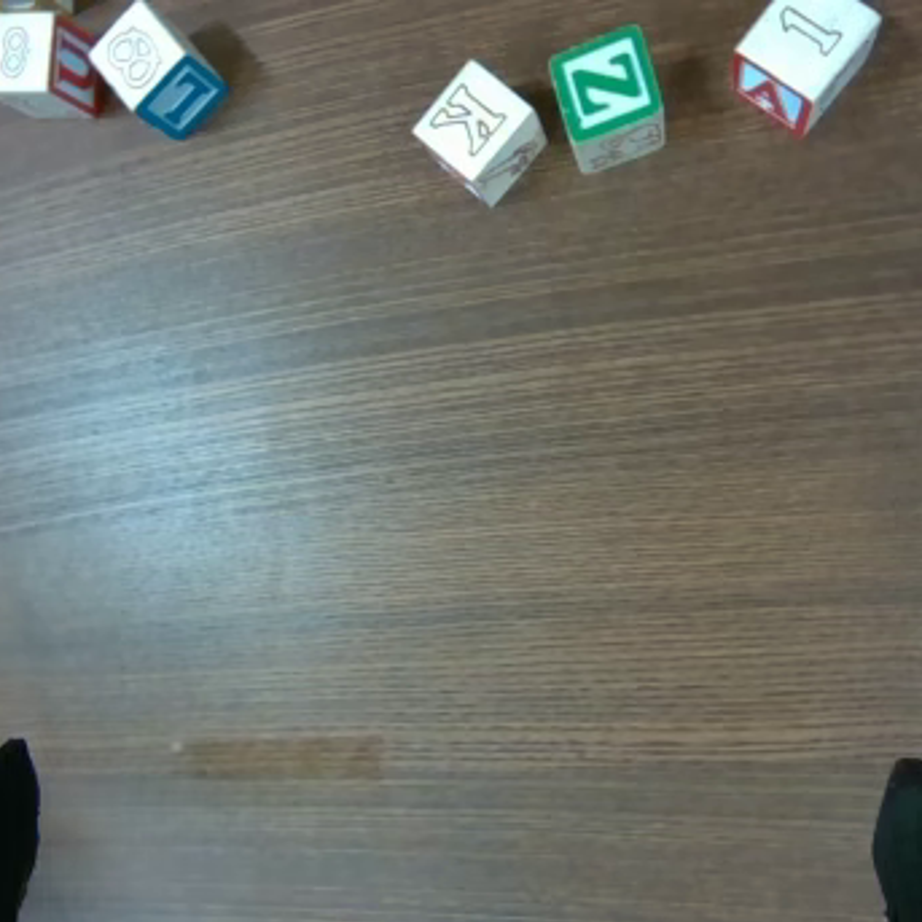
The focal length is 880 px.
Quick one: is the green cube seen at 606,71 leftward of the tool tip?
no
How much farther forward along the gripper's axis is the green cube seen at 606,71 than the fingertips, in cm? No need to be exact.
23 cm
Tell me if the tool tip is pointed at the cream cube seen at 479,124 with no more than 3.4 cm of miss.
no
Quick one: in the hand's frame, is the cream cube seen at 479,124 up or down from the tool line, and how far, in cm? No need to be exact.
up: 6 cm
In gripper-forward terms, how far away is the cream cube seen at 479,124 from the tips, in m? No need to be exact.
0.23 m
